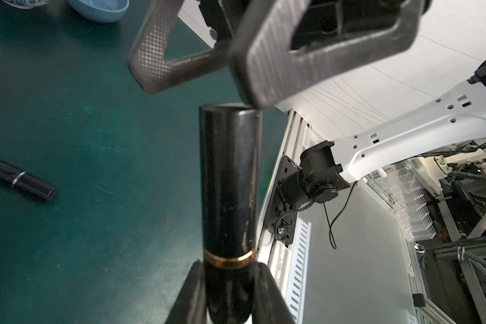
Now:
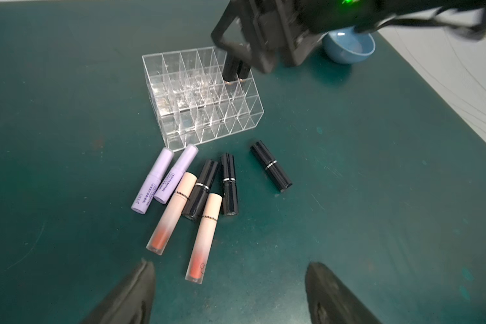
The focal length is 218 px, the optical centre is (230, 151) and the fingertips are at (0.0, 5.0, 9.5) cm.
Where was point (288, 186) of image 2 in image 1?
[51, 193]
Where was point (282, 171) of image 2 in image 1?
[37, 180]
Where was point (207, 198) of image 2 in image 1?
out of view
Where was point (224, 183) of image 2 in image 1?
out of view
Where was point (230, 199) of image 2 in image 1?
out of view
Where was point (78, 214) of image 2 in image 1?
out of view
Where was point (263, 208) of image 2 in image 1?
[25, 234]
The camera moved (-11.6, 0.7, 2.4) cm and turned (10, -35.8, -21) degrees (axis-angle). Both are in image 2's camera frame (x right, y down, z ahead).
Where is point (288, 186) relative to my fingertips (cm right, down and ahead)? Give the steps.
Match in image 1: (51, 193)
Lens distortion: small
Without the rotation = (51, 193) rotated by (-10, 35.8, 21) degrees = (204, 187)
Parallax in x = 204 - 288 = -84 px
Pixels from centre = 204 - 230 = -26 px
Depth = (focal length * move right - pixels from centre * move ahead) / parallax = (218 * (-11.6) - (-26) * 2.4) / (-84) = (-2528.8 - (-62.4)) / (-84) = -2466.4 / (-84) = 29.4 cm
Right of the camera: about 7.8 cm
Down from the camera: about 4.3 cm
From the fingertips = (right, down, depth) - fingertips = (7.8, 4.3, 29.4) - (0.0, 5.0, 9.5) = (7.8, -0.7, 19.9) cm
Would closing now pinch that exact spot? no
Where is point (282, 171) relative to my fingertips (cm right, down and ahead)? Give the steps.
Match in image 1: (37, 180)
Lens distortion: small
Without the rotation = (37, 180) rotated by (-10, 35.8, 21) degrees = (201, 174)
Parallax in x = 201 - 282 = -81 px
Pixels from centre = 201 - 230 = -29 px
Depth = (focal length * move right - pixels from centre * move ahead) / parallax = (218 * (-11.6) - (-29) * 2.4) / (-81) = (-2528.8 - (-69.6)) / (-81) = -2459.2 / (-81) = 30.4 cm
Right of the camera: about 7.3 cm
Down from the camera: about 2.5 cm
From the fingertips = (right, down, depth) - fingertips = (7.3, 2.5, 30.4) - (0.0, 5.0, 9.5) = (7.3, -2.5, 20.9) cm
Would closing now pinch that exact spot? no
